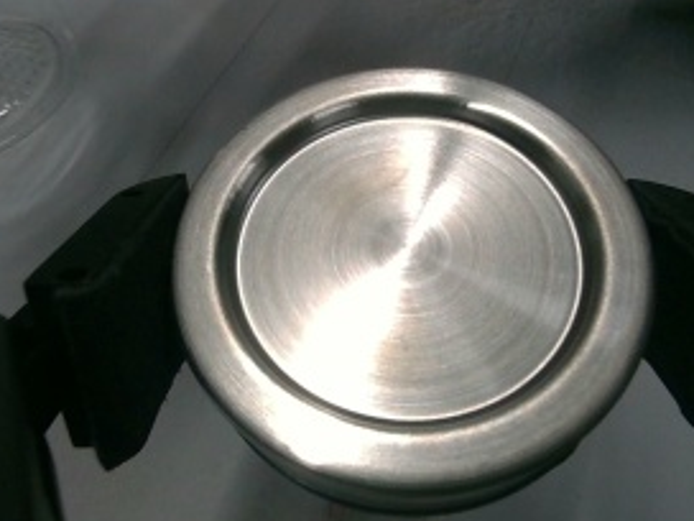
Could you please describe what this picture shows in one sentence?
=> A shiny, round brushed-steel object, which looks like a lidded container seen from above, sits between two black gripper fingers over a grey surface.
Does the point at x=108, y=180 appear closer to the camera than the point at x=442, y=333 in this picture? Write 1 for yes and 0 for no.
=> 0
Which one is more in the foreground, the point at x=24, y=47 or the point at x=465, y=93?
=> point at x=465, y=93
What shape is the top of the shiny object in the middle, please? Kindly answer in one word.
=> Circular
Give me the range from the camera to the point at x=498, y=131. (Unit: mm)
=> 91
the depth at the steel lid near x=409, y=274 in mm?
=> 83
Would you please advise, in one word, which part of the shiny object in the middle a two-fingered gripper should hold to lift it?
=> Sides
